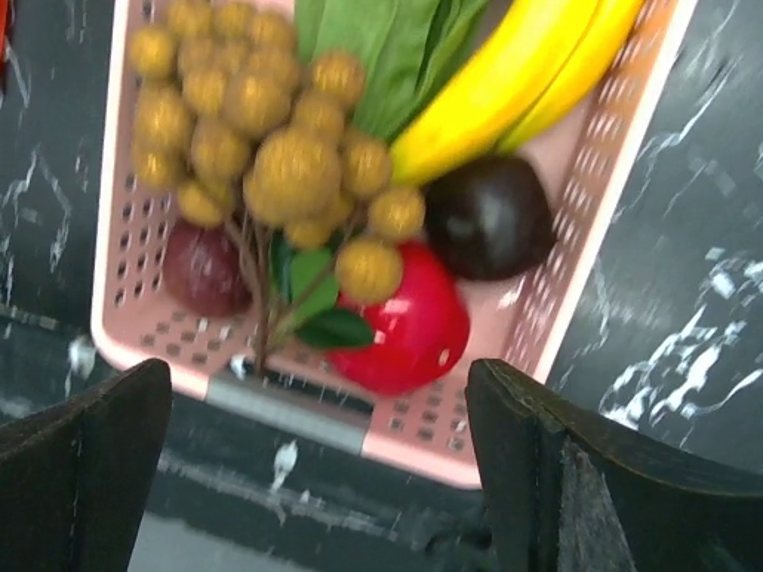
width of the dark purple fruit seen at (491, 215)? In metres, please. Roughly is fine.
roughly 0.05 meters
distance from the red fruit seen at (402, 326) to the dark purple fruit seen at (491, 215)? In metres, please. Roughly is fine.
Just about 0.06 meters.
